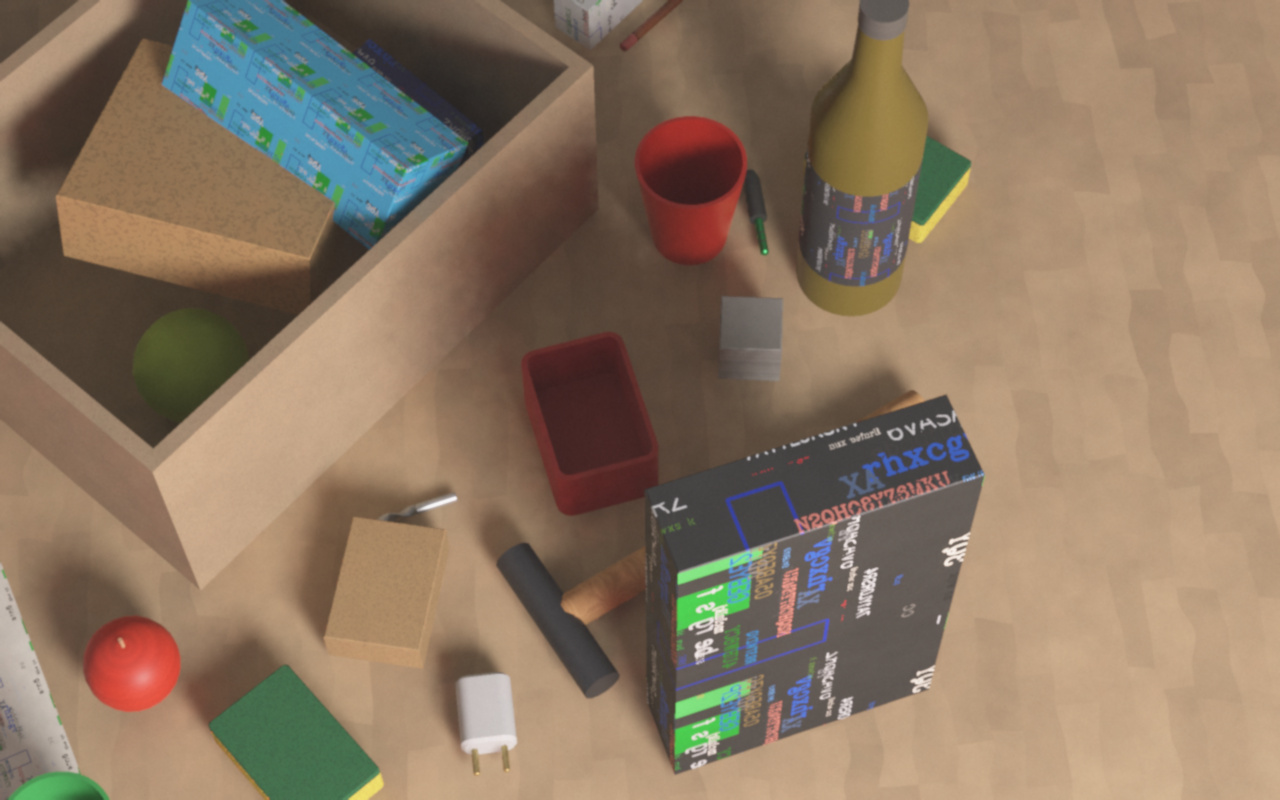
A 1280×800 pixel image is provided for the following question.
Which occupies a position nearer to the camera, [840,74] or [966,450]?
[966,450]

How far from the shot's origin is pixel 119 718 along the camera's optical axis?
59.71 inches

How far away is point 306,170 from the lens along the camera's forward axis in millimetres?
1532

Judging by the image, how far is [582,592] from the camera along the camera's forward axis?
5.020 ft

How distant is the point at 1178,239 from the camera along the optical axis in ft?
5.55

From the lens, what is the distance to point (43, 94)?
5.248 feet

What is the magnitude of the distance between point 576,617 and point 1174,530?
0.41 m

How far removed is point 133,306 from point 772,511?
24.07 inches

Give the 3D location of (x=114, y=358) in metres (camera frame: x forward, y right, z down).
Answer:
(1.645, -0.367, -0.029)

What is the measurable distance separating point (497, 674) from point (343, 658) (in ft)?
0.35

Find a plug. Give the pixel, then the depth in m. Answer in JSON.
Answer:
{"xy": [756, 207], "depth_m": 1.691}

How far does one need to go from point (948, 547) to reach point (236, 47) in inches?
22.56

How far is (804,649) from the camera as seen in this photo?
1.39m

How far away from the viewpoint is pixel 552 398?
5.336ft

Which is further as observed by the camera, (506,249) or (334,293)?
(506,249)

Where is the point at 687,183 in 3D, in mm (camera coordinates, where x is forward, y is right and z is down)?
(1687, 34, -155)

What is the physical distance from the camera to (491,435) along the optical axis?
1.62 metres

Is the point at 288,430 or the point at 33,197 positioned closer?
the point at 288,430
